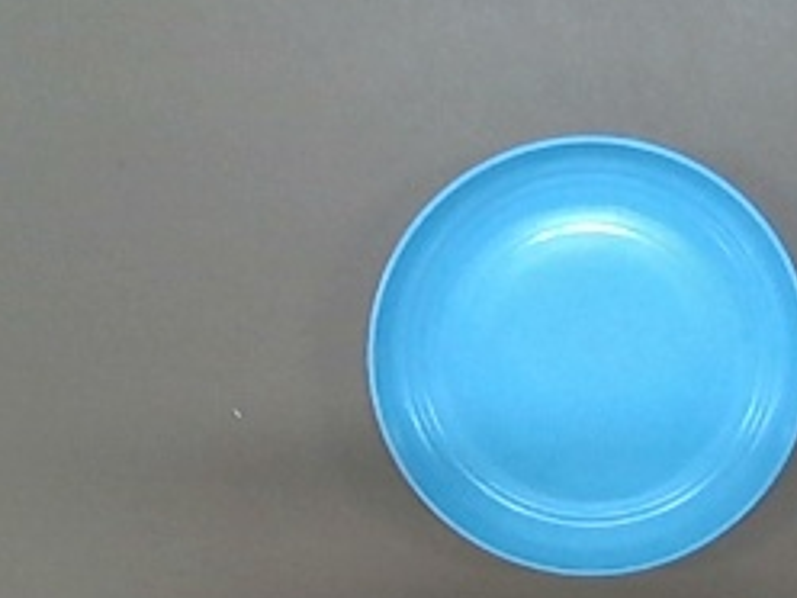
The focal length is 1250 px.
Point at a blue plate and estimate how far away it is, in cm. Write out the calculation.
Pixel: (596, 358)
Edge pixels: (434, 198), (748, 512)
Size in the image = √((748 − 434)² + (512 − 198)²) = 444 px
True size ≈ 19.8 cm
Depth = focal length × true size / size in the image = 1250 × 19.8 / 444 = 55.7 cm
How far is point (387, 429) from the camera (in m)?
0.56
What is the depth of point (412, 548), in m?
0.59
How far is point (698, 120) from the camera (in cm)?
55.7
